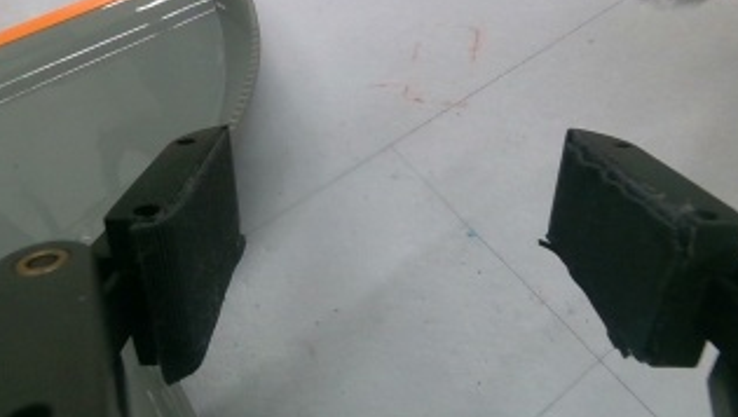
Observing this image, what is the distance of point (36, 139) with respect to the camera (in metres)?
0.183

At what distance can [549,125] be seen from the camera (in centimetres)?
18.1

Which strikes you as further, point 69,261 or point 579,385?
point 579,385

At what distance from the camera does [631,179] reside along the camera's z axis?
0.087 meters

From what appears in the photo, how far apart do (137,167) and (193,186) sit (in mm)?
103

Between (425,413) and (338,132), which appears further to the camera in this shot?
(338,132)

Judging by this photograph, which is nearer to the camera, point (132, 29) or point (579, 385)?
point (579, 385)

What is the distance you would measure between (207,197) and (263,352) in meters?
0.065

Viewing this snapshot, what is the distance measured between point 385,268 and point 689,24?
0.161 meters

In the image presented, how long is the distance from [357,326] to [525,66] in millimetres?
120

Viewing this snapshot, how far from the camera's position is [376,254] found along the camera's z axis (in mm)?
157

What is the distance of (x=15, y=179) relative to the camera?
0.572 ft

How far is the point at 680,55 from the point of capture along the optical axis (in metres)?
0.195

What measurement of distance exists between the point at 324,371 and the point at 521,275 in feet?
0.211

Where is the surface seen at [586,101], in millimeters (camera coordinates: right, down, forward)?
(79, -39, 186)

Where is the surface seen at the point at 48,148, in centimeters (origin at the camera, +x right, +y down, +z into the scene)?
(-11.5, -2.1, 18.1)

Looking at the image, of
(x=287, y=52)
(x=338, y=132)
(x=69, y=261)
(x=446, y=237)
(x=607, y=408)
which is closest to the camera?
(x=69, y=261)

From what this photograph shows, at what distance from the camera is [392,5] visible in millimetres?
216

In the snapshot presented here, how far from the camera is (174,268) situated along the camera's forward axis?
3.13 inches

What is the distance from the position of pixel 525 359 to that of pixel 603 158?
69 millimetres

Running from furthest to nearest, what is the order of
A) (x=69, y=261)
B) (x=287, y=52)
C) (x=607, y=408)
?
(x=287, y=52), (x=607, y=408), (x=69, y=261)

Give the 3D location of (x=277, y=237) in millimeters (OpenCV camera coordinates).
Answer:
(-29, 9, 161)

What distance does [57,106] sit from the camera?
0.625ft
